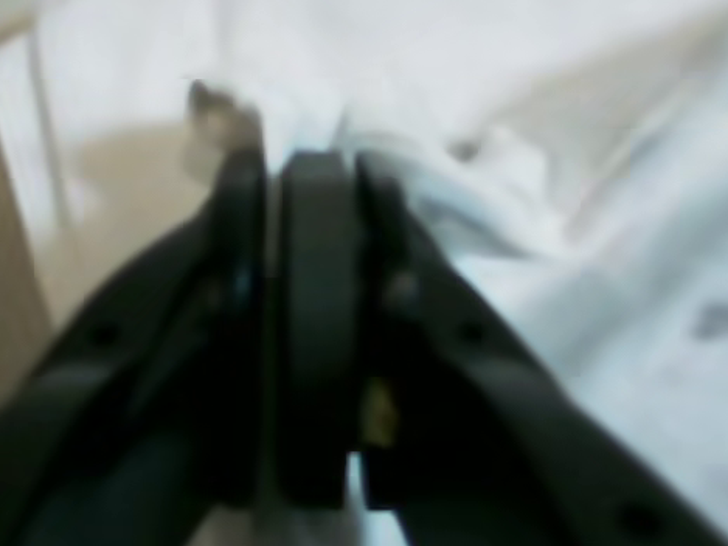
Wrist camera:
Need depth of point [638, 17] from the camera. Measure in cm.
14.7 cm

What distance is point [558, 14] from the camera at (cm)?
14.9 cm

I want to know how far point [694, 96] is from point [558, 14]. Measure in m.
0.027 m

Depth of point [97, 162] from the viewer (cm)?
15.8 cm

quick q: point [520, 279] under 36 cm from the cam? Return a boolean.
true

